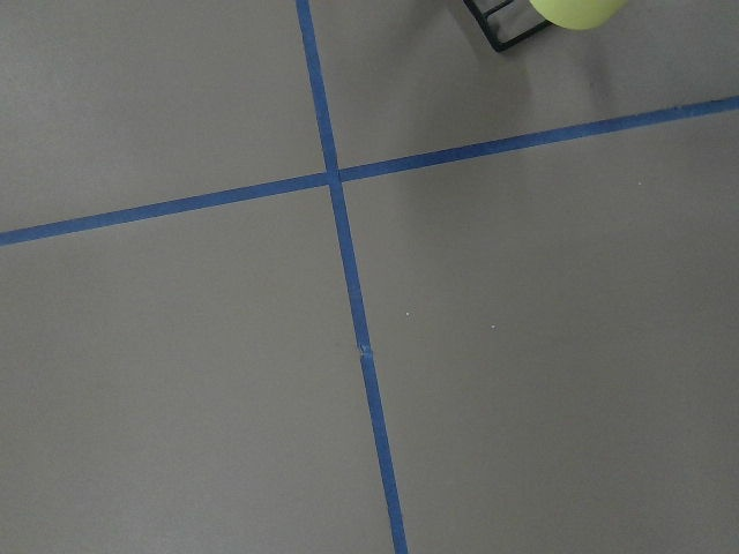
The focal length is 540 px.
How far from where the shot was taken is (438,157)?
16.10 inches

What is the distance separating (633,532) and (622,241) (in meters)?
0.22

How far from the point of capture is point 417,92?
409mm

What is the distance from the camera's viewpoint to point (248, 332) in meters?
0.41

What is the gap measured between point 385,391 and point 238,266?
0.15 metres

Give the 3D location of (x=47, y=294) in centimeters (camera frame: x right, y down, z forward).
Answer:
(-24.8, 1.1, 41.3)

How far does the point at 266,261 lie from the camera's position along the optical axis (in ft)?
1.35

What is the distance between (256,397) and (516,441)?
7.91 inches

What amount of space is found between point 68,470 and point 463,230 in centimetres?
35.6

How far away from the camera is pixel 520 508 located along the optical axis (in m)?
0.41

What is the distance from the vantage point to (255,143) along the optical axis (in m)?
0.41

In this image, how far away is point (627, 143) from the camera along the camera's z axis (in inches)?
16.06

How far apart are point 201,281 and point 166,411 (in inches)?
4.08

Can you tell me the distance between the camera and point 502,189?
409mm

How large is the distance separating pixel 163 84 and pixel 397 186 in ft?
0.64

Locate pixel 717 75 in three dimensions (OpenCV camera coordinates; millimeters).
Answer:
(265, -156, 407)

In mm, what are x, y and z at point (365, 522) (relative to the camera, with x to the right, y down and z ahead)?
(-3, 185, 410)

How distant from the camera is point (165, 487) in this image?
0.41 m
